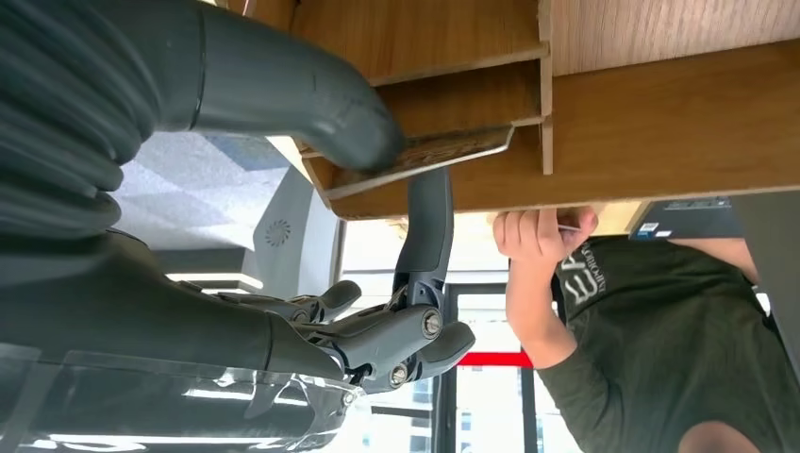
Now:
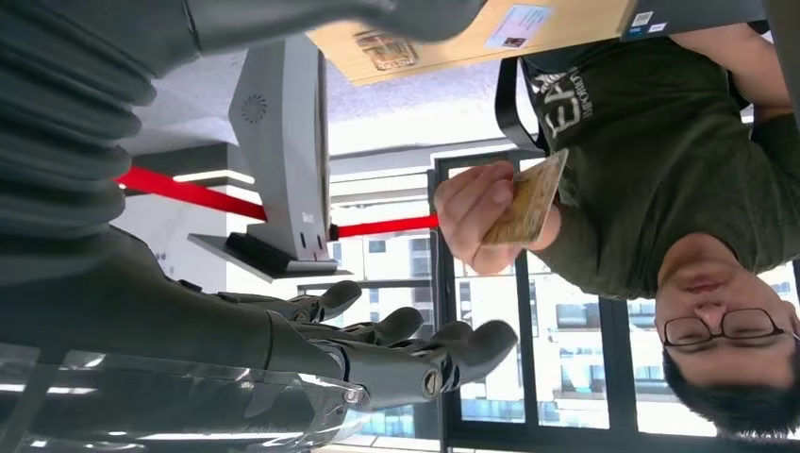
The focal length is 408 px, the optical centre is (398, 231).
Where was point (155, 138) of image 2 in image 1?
[180, 237]
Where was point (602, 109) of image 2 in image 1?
[615, 282]
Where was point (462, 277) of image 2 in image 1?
[464, 409]
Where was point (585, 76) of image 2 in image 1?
[595, 251]
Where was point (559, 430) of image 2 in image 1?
out of view
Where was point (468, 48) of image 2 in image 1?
[486, 229]
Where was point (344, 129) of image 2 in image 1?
[360, 247]
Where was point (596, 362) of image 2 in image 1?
out of view
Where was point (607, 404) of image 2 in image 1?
out of view
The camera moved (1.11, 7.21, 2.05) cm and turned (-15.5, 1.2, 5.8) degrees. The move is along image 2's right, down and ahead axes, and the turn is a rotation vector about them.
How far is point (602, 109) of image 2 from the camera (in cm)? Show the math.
Match in image 1: (615, 282)
Lens distortion: small
With the camera's turn undone = (615, 282) rotated by (15.5, -1.2, -5.8) degrees = (605, 149)
Parallax in y = 149 - 109 = 40 px
Pixels from centre = 149 - 231 = -82 px
Depth = (focal length · move down - pixels from centre · move ahead) / parallax = (408 · 7.21 - (-82) · 2.05) / 40 = (2941.68 - (-168.1)) / 40 = 3109.78 / 40 = 77.7 cm
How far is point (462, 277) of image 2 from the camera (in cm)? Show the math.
Match in image 1: (464, 409)
Lens distortion: small
With the camera's turn undone = (464, 409) rotated by (15.5, -1.2, -5.8) degrees = (462, 282)
Parallax in y = 282 - 277 = 5 px, too small to triangulate
Depth by eye ≈ 342.7 cm
